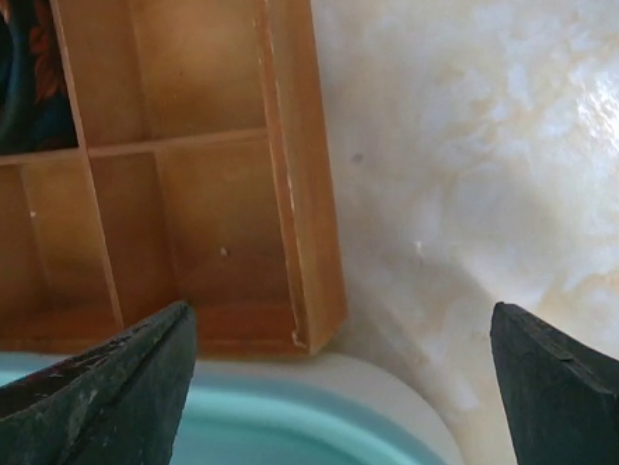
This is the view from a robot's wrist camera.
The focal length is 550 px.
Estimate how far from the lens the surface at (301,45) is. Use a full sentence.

In camera coordinates, the surface at (301,45) has a depth of 22.3 centimetres.

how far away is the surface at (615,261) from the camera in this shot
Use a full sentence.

The surface at (615,261) sits 21.4 centimetres from the camera.

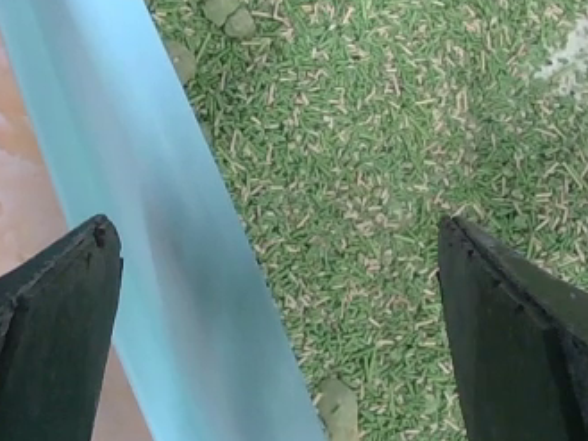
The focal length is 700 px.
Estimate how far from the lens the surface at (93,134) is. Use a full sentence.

In camera coordinates, the surface at (93,134) has a depth of 19.4 centimetres.

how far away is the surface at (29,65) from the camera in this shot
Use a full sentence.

The surface at (29,65) sits 21.7 centimetres from the camera.

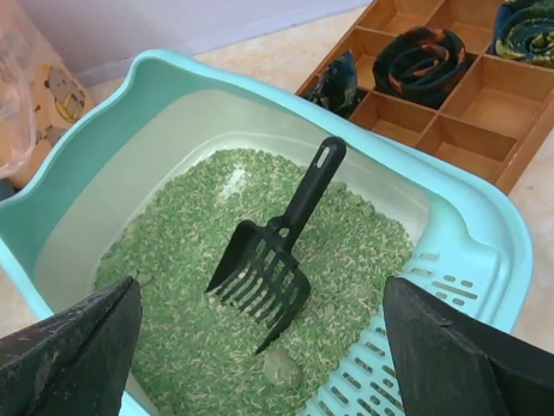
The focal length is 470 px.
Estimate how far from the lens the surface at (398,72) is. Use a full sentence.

In camera coordinates, the surface at (398,72) has a depth of 50.5 centimetres.

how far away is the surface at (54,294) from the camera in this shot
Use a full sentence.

The surface at (54,294) sits 50.7 centimetres from the camera.

